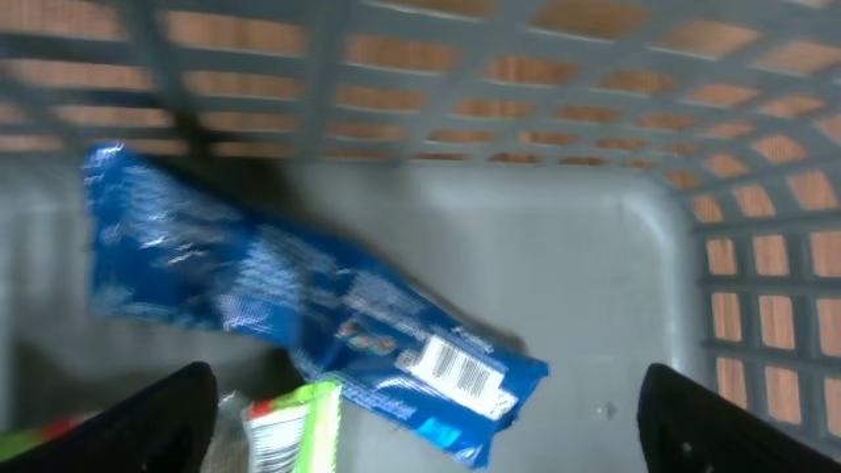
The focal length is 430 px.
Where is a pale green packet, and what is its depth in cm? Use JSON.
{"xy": [291, 422], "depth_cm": 15.0}
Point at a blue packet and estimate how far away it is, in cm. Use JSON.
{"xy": [212, 264], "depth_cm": 14.3}
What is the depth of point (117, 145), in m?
0.135
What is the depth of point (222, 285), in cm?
14.4
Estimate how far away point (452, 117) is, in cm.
13.8
